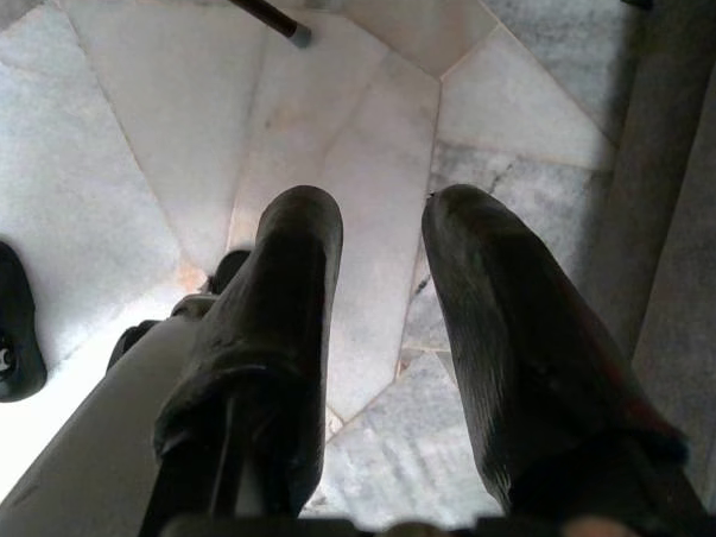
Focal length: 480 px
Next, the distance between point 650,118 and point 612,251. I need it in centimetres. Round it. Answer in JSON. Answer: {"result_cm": 16}
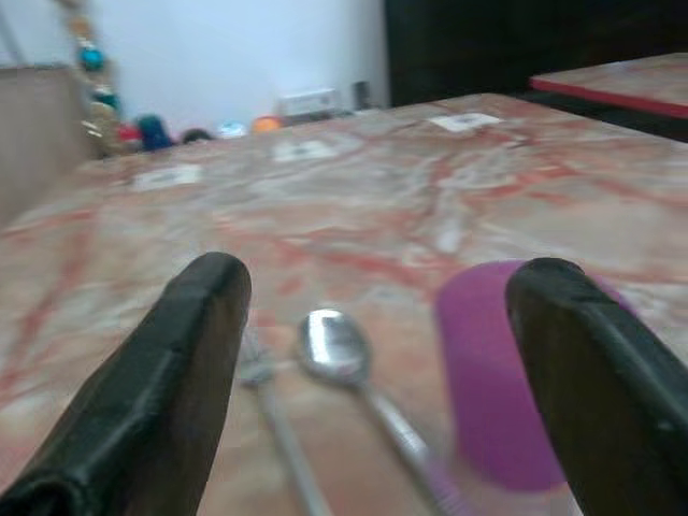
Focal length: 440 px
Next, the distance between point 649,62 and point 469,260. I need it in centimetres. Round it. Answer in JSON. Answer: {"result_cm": 93}
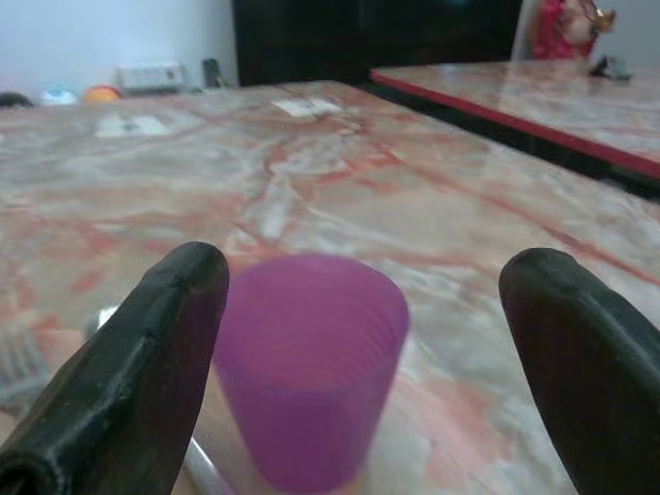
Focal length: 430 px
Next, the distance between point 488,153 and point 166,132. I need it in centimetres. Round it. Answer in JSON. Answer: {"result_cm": 45}
